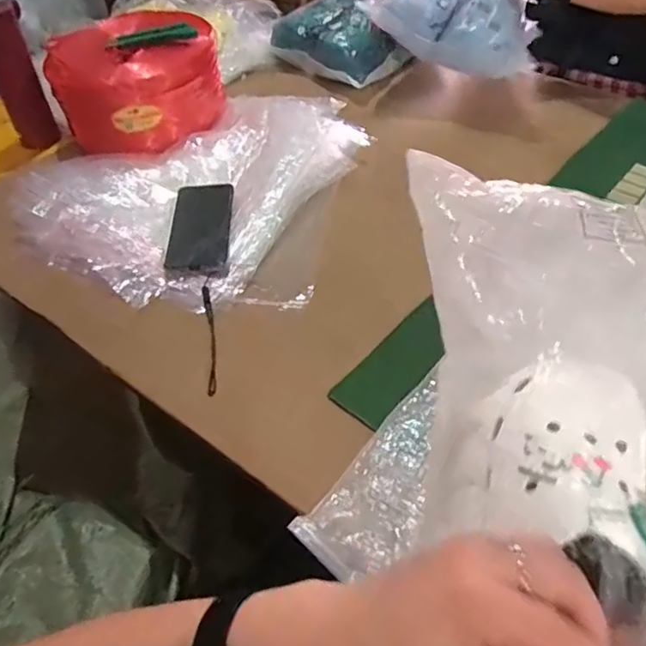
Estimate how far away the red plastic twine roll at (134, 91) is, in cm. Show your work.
Opposite edges: (46, 80), (222, 81)
Real size: about 27.8 cm
Size in the image = sqrt((222 - 46)^2 + (81 - 80)^2) = 176 px
Focal length: about 590 px
Distance from the camera = focal length * real size / size in the image = 590 * 27.8 / 176 = 93.2 cm
